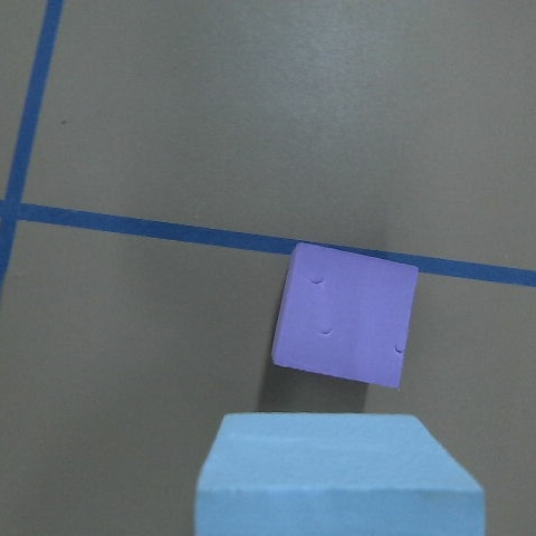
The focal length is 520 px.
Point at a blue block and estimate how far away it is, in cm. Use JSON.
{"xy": [281, 474], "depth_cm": 10.8}
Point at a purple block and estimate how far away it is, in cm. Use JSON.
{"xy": [343, 318], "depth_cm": 24.6}
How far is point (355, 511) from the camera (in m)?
0.101
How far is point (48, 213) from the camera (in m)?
0.303
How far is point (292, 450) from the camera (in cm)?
12.2
